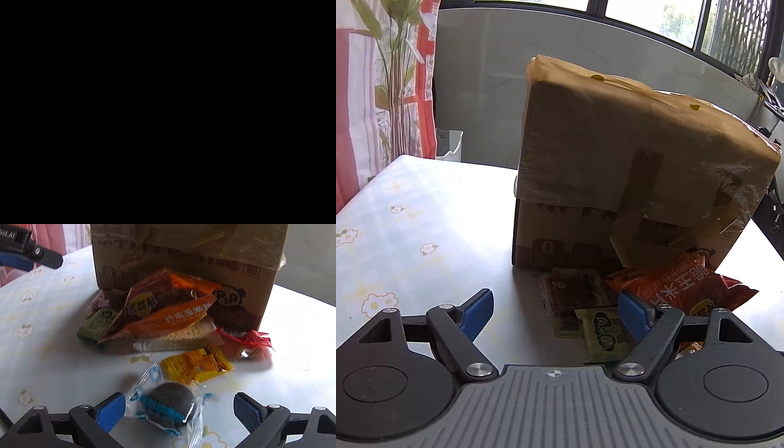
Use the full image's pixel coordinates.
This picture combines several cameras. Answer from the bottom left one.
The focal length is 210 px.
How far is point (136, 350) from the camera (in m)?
0.250
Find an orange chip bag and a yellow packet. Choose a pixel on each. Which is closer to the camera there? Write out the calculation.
Orange chip bag: at (166, 308), depth: about 18.5 cm
Yellow packet: at (197, 366), depth: about 21.9 cm
Comparison: 18.5 < 21.9
Closer: orange chip bag
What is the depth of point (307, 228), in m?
1.060
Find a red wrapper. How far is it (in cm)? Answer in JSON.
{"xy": [250, 339], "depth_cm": 25.0}
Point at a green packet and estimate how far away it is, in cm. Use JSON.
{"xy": [96, 324], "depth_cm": 25.7}
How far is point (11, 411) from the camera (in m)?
0.165
